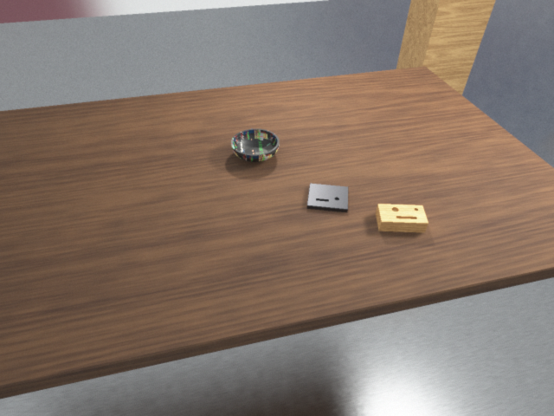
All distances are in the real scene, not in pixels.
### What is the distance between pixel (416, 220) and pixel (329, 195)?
6.1 in

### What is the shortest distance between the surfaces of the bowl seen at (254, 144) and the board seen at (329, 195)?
3.9 in

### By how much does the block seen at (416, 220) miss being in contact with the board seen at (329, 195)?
1.9 in

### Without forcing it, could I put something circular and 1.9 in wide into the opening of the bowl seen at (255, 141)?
yes

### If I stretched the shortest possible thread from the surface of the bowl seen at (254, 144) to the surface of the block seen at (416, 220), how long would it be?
9.0 in

